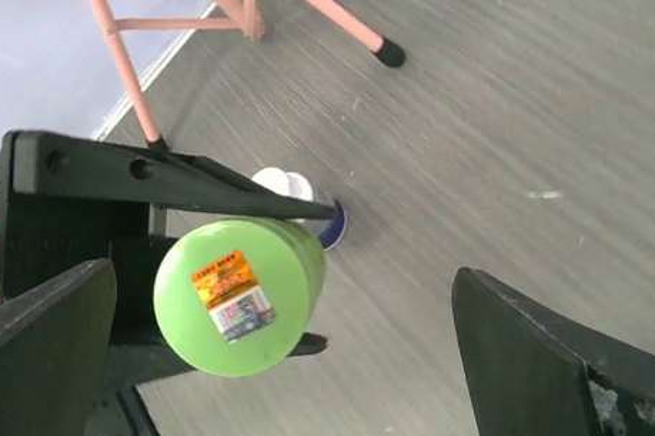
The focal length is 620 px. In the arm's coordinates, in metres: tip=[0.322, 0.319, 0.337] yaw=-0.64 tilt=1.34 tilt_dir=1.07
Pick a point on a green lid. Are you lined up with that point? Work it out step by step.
Green lid: pixel (247, 262)
Where the gripper would land, going straight down: (532, 406)
Gap right in the image ≈ -0.028 m
Gap up in the image ≈ 0.015 m
Image right, in the arm's axes = (cos(yaw), sin(yaw)) = (cos(-0.64), sin(-0.64)) = (0.802, -0.597)
Image up, in the arm's axes = (-sin(yaw), cos(yaw)) = (0.597, 0.802)
Move = gap right · image right + gap up · image up = -0.028 · (0.802, -0.597) + 0.015 · (0.597, 0.802) = (-0.014, 0.029) m
Goal = tip + move = (0.322, 0.319) + (-0.014, 0.029) = (0.308, 0.348) m
Length of the move = √((-0.014)² + 0.029²) = 0.032 m
Lined up (within 0.02 m)? 0.032 ≥ 0.02, so no
